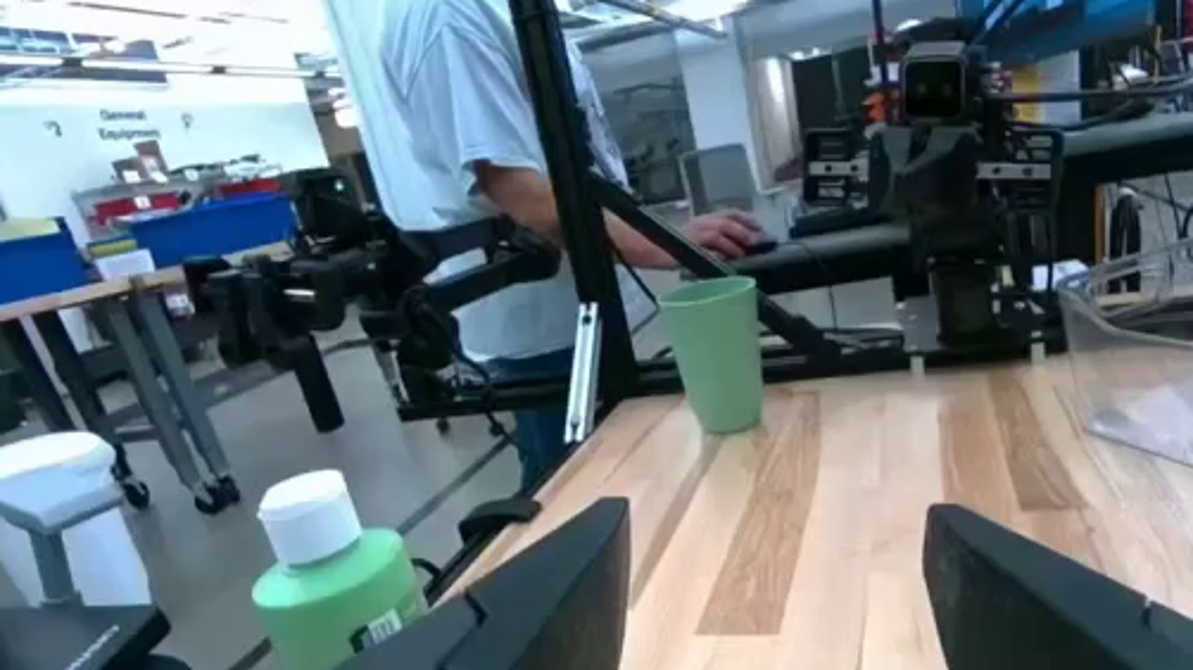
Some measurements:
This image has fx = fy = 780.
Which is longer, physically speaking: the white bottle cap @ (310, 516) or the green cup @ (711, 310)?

The green cup

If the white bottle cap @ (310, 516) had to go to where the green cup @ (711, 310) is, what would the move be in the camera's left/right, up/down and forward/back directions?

0.129 m to the right, then 0.112 m up, then 0.388 m forward

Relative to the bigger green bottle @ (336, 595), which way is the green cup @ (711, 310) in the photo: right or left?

Right

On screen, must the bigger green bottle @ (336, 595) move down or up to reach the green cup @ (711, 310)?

Up

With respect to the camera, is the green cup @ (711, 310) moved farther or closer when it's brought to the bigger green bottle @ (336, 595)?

Closer

